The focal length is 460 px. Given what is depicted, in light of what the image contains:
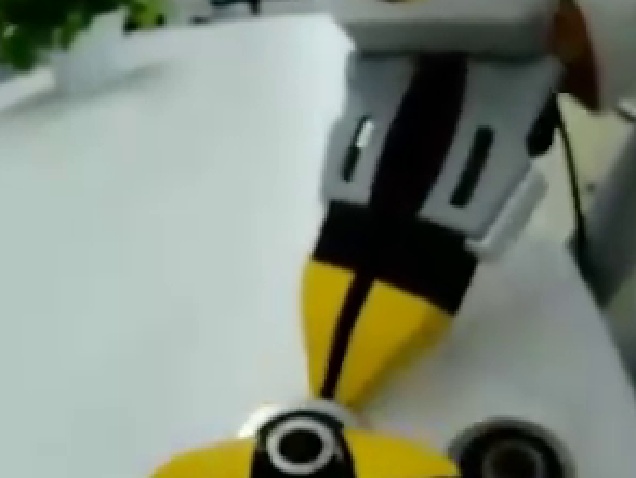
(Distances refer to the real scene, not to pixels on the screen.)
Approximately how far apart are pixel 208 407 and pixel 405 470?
9.2 centimetres

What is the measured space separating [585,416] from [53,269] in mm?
275

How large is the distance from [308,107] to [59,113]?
0.38 m

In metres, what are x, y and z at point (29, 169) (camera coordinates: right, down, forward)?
(-0.281, -0.066, 0.382)

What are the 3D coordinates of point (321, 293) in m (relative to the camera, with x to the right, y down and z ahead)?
(0.001, 0.018, 0.154)

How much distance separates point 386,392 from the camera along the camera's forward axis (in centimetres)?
16.2

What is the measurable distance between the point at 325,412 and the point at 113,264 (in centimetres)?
16.0

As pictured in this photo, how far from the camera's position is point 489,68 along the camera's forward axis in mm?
131

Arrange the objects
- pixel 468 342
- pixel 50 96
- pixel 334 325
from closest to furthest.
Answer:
pixel 334 325 < pixel 468 342 < pixel 50 96

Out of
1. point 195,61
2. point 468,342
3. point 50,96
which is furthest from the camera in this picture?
point 195,61

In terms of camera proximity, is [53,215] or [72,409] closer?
[72,409]

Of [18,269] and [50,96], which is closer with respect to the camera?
[18,269]

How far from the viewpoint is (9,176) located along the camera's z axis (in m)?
0.37

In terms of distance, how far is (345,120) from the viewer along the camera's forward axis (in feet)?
0.53

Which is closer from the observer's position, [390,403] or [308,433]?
[308,433]

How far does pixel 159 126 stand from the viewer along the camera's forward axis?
0.46 metres

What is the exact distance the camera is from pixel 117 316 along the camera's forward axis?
0.20 meters

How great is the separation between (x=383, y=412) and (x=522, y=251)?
13.1 cm

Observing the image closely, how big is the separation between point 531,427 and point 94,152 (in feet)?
1.39

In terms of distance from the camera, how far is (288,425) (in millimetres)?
129

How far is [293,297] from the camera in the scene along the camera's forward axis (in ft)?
0.70

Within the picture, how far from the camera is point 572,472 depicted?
0.11 metres

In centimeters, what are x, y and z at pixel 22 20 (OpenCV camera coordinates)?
(-46.3, -34.5, 55.7)
